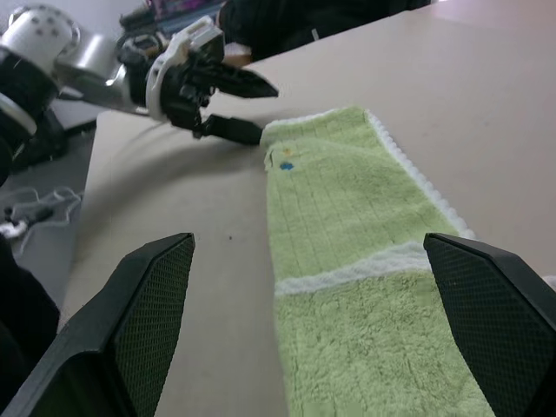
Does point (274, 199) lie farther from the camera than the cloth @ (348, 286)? Yes
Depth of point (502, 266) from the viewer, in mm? 71 mm
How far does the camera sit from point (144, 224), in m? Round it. 0.30 m
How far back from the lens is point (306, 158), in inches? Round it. 12 in
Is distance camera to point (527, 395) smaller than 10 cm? Yes
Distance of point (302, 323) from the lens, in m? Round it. 0.19 m
